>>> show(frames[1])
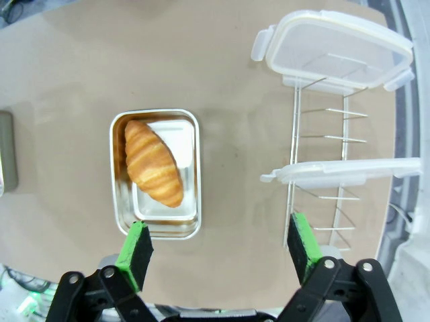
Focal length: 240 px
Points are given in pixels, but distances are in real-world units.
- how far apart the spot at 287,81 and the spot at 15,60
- 0.546 m
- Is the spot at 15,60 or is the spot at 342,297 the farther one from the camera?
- The spot at 15,60
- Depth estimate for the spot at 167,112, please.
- 0.342 m
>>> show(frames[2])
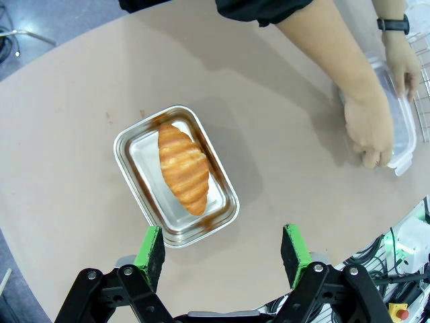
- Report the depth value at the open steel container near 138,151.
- 0.371 m
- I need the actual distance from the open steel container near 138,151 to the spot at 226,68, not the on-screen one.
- 0.198 m
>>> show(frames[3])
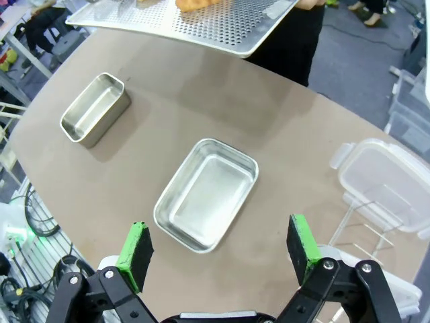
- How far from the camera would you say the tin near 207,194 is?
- 0.466 m
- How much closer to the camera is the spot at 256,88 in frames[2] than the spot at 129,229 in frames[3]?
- 0.079 m
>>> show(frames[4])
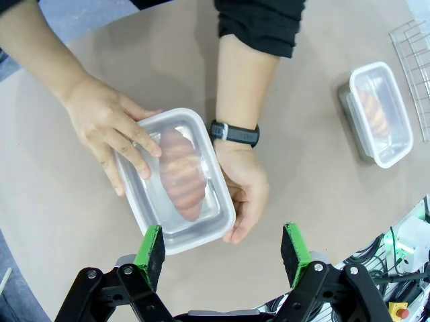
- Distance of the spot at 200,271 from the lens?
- 0.392 m
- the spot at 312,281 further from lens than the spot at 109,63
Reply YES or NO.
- NO
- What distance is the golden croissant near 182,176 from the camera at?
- 0.345 m
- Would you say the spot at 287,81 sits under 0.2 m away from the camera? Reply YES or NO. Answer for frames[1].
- NO
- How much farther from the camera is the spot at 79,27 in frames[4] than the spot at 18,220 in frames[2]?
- 0.782 m
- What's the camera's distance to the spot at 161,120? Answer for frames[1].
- 0.372 m
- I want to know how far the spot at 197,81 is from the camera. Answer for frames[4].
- 0.379 m
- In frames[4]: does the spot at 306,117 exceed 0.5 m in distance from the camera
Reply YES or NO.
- NO
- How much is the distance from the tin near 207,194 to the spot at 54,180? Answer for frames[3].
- 0.415 m
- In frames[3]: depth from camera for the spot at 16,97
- 1.689 m
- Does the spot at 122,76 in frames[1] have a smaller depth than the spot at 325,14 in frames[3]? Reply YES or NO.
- YES
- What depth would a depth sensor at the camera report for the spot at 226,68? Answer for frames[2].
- 0.384 m
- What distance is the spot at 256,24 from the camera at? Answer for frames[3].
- 0.271 m
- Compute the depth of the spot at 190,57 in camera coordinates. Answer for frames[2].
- 0.376 m
